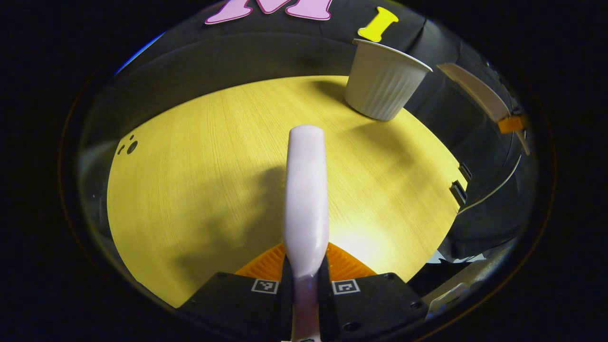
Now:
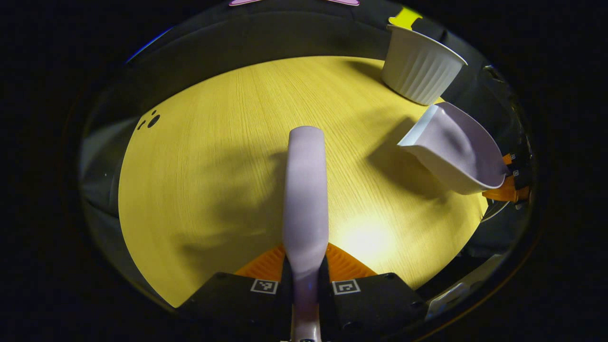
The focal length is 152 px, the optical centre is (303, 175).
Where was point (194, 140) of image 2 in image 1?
[173, 165]
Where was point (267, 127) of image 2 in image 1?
[242, 150]
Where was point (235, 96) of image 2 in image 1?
[208, 121]
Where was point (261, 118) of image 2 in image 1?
[235, 142]
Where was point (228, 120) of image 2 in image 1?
[204, 145]
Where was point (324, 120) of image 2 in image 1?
hidden
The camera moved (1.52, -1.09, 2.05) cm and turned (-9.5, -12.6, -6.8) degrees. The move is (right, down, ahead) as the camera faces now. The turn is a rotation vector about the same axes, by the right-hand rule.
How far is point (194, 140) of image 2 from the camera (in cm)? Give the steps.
In image 1: (173, 165)
Lens distortion: too large to triangulate
Depth ~ 21.4 cm
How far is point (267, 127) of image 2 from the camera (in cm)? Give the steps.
In image 1: (242, 150)
Lens distortion: too large to triangulate
Depth ~ 21.9 cm
